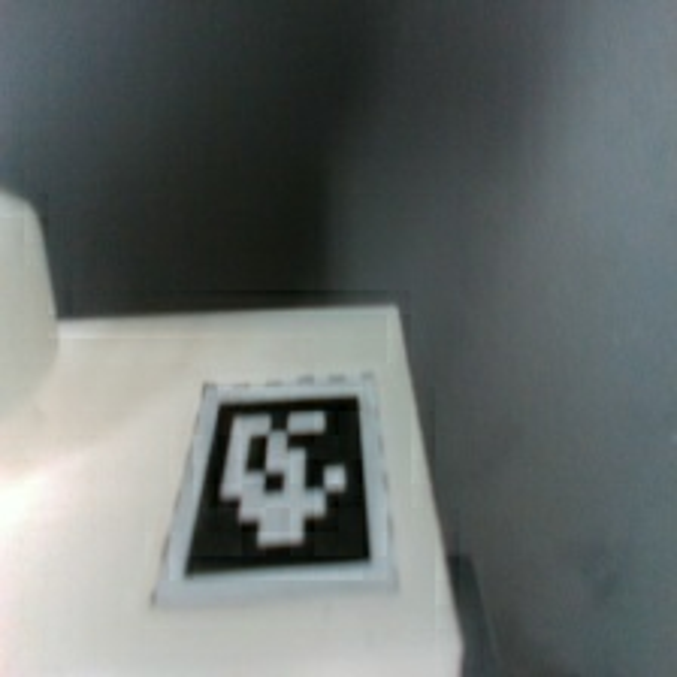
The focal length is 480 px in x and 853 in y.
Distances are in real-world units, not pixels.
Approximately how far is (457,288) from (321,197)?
3.5 centimetres

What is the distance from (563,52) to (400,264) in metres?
0.043

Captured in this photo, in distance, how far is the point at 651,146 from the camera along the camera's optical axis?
0.352 ft

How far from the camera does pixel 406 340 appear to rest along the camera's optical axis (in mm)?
120

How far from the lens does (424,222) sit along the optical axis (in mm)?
111

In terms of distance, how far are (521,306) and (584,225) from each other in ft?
0.057

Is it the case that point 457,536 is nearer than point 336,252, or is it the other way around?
point 336,252

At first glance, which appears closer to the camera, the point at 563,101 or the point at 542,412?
the point at 563,101

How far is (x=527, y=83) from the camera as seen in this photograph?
10.3 centimetres

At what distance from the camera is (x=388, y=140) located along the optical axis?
10.6 centimetres

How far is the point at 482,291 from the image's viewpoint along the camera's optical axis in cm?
11.6

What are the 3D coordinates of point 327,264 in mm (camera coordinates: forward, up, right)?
(114, 9, -4)

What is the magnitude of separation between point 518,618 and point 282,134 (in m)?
0.106

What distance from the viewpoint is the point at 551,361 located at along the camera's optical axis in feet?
0.399

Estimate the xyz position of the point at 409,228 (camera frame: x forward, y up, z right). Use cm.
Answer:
(11.2, 1.4, 1.6)

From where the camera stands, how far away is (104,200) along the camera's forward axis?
4.30 inches

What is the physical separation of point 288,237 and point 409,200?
29mm

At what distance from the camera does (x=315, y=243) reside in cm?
11.3

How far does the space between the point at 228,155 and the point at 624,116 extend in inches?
3.45

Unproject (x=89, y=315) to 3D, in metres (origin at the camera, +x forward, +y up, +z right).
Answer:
(0.117, 0.002, -0.062)
